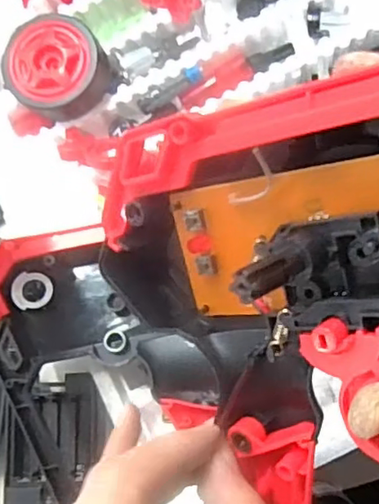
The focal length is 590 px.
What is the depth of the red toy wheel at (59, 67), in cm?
34.7
